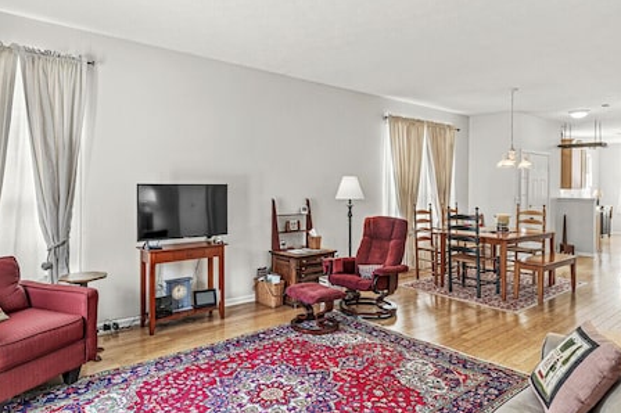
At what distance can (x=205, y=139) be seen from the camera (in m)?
4.85

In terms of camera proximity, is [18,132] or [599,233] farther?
[599,233]

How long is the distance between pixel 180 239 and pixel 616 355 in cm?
376

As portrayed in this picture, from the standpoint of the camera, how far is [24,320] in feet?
9.65

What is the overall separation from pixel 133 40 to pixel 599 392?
442 centimetres

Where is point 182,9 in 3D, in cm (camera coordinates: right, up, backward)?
(-100, 154, -345)

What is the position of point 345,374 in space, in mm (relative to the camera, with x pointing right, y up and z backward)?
(248, -1190, -3254)

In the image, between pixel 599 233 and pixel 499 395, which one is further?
pixel 599 233

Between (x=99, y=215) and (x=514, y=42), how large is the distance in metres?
4.20

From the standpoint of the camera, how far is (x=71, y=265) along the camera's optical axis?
4.03m

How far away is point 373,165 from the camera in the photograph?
679 centimetres

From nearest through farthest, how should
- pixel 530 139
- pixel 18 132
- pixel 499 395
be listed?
pixel 499 395 → pixel 18 132 → pixel 530 139

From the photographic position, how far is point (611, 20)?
364 cm

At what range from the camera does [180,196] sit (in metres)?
4.39

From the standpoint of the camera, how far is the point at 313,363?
3.45 metres

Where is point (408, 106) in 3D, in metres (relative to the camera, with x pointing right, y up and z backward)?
(1.59, 1.65, -7.33)

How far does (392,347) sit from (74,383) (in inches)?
94.5

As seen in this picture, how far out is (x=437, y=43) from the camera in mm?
4288

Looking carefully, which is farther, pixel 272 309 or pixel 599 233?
pixel 599 233

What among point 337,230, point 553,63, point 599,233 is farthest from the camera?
point 599,233

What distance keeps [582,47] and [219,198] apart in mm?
3880

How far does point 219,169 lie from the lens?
5.00m

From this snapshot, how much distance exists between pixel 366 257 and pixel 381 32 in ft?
8.35
